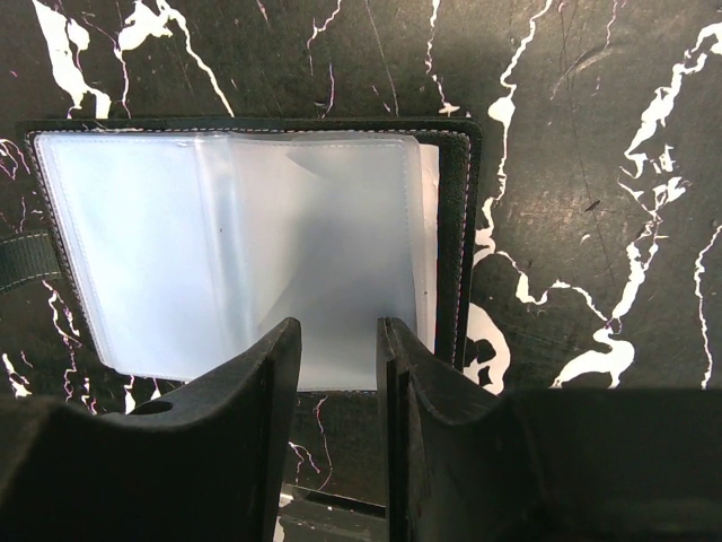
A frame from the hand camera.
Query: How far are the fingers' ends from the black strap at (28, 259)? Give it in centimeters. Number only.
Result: 12.9
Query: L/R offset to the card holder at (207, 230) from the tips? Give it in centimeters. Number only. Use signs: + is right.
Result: -4.4
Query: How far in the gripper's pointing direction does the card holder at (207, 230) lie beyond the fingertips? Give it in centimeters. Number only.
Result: 2.6
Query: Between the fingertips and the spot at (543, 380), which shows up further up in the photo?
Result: the fingertips
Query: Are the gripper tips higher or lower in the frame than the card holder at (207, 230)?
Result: lower
